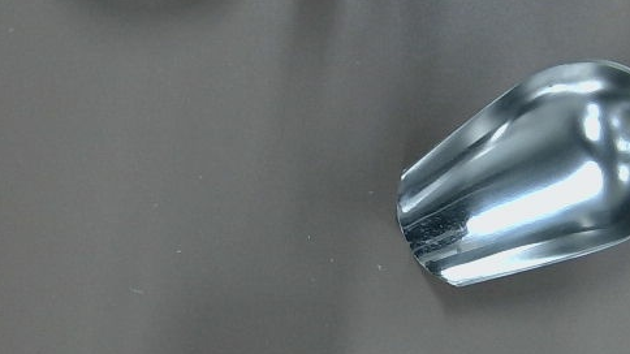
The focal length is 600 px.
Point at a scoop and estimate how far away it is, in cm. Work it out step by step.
Location: (544, 177)
Edges: (573, 64), (620, 241)
Apparent size = √((620 - 573)² + (241 - 64)²) = 183 px
Physical size ≈ 9.7 cm
Depth = focal length · physical size / apparent size = 600 · 9.7 / 183 = 31.8 cm
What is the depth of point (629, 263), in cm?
34.5
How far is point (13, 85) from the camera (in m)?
0.361
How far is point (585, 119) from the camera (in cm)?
32.1
